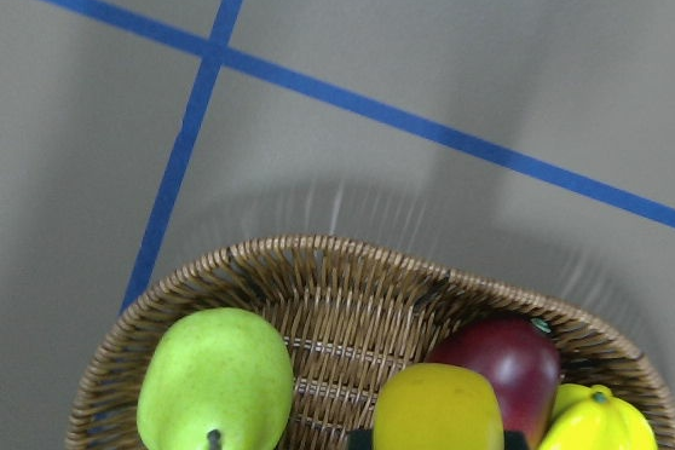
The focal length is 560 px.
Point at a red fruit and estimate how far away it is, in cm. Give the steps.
Location: (512, 350)
Endpoints: (467, 325), (553, 401)
Span in pixels = √((553 - 467)² + (401 - 325)²) = 115 px
Physical span ≈ 5.2 cm
Distance = focal length × physical span / span in pixels = 560 × 5.2 / 115 = 25.3 cm
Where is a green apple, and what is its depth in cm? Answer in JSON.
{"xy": [215, 392], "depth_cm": 22.7}
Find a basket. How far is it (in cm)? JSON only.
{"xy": [358, 310], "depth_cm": 29.7}
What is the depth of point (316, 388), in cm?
30.1
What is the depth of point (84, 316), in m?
0.299
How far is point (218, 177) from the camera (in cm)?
29.5
